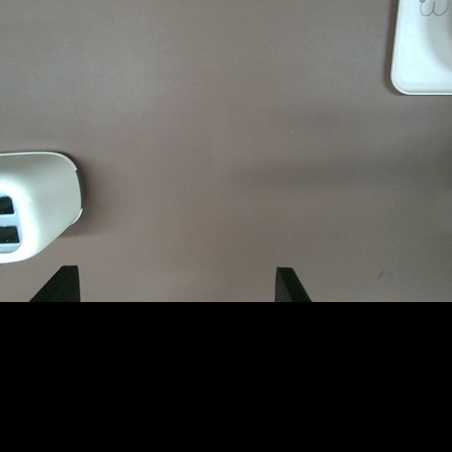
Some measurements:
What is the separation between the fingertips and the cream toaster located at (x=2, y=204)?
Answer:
42.6 cm
